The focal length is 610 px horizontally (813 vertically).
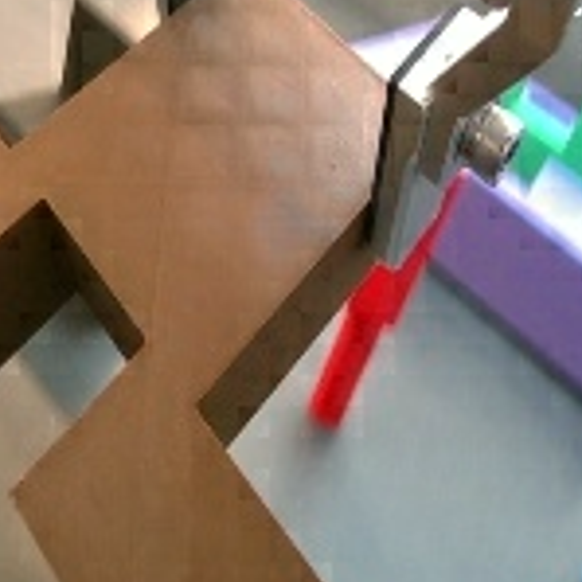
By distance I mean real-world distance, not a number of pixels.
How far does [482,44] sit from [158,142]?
6.9 cm

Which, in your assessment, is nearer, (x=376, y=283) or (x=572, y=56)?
(x=376, y=283)

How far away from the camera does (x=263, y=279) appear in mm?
122

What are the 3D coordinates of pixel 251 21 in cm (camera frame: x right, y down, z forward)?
(-1.0, -5.1, 15.0)

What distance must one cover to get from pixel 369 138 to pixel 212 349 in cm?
5.2

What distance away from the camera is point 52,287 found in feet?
0.468

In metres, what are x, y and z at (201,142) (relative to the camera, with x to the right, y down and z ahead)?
(-0.020, -0.025, 0.134)

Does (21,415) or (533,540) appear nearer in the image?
(21,415)

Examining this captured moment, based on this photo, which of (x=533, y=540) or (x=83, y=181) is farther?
(x=533, y=540)

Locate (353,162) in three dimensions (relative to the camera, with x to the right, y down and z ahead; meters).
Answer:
(0.014, -0.022, 0.135)

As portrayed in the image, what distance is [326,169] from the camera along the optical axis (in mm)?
134

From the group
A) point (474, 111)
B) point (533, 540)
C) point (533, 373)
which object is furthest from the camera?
point (533, 373)

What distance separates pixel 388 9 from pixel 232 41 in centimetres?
54.4

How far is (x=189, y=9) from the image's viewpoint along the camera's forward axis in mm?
150

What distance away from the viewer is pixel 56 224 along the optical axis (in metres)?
0.129

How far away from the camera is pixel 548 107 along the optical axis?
1.670 feet

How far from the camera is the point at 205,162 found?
0.132 metres

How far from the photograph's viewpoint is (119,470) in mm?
106

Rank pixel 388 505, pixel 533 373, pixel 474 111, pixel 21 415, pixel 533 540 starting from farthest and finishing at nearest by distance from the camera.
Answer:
pixel 533 373 → pixel 533 540 → pixel 388 505 → pixel 21 415 → pixel 474 111

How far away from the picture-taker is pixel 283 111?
13.9cm

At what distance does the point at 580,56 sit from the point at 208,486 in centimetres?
59.1
